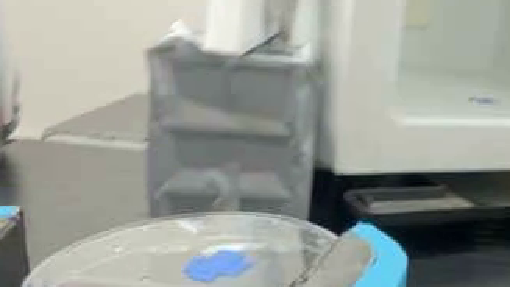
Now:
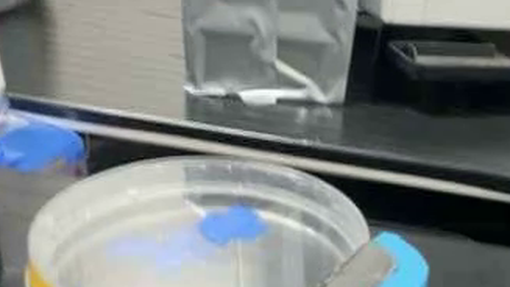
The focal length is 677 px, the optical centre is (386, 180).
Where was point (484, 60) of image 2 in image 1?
[434, 202]
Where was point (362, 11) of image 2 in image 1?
[318, 167]
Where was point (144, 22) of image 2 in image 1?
[109, 181]
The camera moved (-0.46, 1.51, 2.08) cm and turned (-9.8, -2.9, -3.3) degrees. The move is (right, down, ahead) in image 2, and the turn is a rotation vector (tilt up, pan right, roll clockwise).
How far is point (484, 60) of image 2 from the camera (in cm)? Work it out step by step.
In image 1: (434, 202)
Lens distortion: small
Without the rotation = (434, 202) rotated by (9.8, 2.9, 3.3) degrees = (471, 89)
Disparity in y = 89 - 60 = 29 px
Pixels from centre = 89 - 180 = -91 px
Depth = (focal length * move down - pixels from centre * move ahead) / disparity = (677 * 1.51 - (-91) * 2.08) / 29 = (1022.27 - (-189.28)) / 29 = 1211.55 / 29 = 41.8 cm
